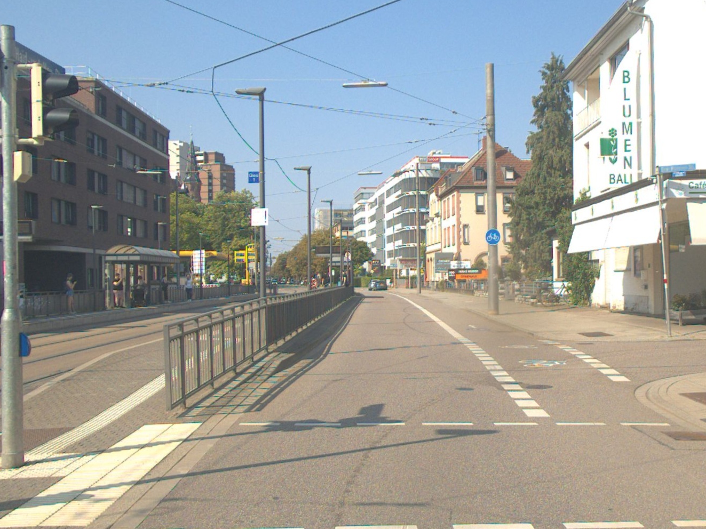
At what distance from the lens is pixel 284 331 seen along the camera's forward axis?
707 inches

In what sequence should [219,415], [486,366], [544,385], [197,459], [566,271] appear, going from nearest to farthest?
[197,459], [219,415], [544,385], [486,366], [566,271]

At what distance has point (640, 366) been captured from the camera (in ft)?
44.4

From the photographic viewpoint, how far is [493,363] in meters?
14.4

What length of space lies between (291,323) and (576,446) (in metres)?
12.3

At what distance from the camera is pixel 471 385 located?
12.0 meters

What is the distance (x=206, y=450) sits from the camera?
7.59 metres

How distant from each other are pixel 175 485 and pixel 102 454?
1492 millimetres

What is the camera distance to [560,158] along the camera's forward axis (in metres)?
57.8

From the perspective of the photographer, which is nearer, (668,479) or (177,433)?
(668,479)

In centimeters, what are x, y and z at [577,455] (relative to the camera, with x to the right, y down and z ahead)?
(197, 160, 743)

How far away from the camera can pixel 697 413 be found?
9.39m

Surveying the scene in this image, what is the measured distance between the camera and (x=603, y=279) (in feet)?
111

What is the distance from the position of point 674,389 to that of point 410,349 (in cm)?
733

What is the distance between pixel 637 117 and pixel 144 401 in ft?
74.1

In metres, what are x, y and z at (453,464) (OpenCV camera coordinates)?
(0.82, 1.56, 7.00)

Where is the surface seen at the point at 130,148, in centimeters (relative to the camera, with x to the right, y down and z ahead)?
(-2052, -1022, 8139)

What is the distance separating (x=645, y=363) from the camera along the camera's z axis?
13.8 metres

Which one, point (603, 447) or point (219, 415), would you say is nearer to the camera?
point (603, 447)

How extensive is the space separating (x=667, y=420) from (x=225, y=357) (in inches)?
229

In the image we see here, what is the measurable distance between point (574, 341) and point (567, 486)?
13.4m

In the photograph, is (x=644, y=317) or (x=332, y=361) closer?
(x=332, y=361)

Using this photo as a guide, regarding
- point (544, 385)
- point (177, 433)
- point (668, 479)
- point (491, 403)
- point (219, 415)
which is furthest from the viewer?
point (544, 385)
